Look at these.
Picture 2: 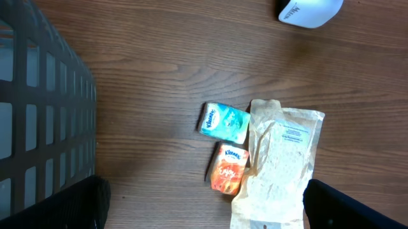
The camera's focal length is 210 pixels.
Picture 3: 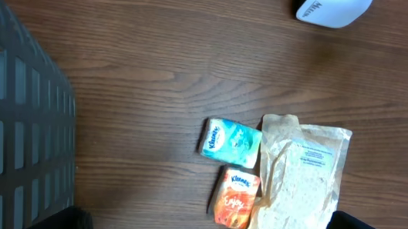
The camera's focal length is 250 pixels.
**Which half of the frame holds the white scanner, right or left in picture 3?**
Right

